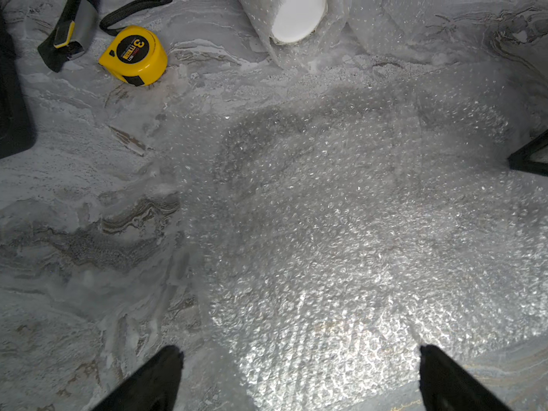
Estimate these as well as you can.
Q1. Is the yellow tape measure @ (136,58) on the right-hand or left-hand side of the bubble wrap @ (391,245) in this picture?
A1. Left

Q2. Which is it in the photo: is the yellow tape measure @ (136,58) up or down from the bubble wrap @ (391,245)?
A2. Up

